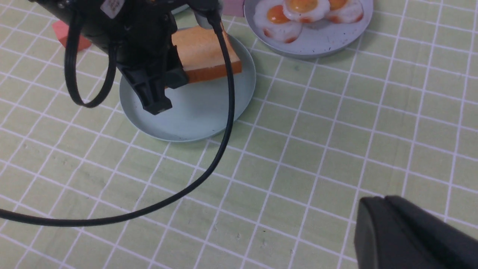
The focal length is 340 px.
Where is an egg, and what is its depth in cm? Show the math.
Location: (306, 11)
Edges: (283, 11), (329, 11)
Apparent size = 329 - 283 = 46 px
True size ≈ 6.7 cm
Distance = focal length * true size / apparent size = 340 * 6.7 / 46 = 49.5 cm
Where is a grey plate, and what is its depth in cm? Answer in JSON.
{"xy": [195, 120], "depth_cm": 46.0}
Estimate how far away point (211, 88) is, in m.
0.480
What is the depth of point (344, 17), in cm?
51.2
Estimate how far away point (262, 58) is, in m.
0.501
